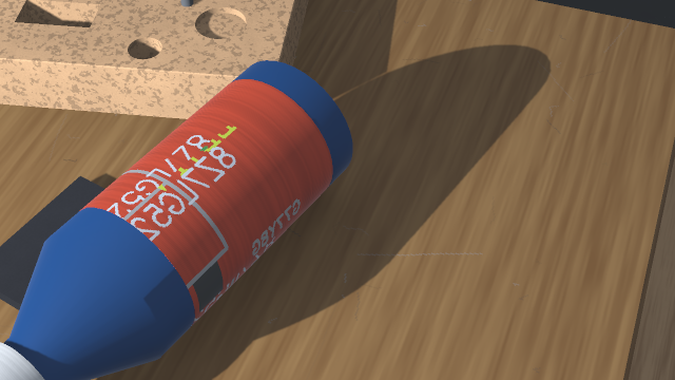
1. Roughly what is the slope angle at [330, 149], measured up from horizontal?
72 deg.
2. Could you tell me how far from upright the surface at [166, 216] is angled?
68 deg.
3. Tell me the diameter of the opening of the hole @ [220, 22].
1.0 inches.
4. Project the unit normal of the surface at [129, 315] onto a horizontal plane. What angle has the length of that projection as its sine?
61 deg.
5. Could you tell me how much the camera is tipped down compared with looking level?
47 deg.
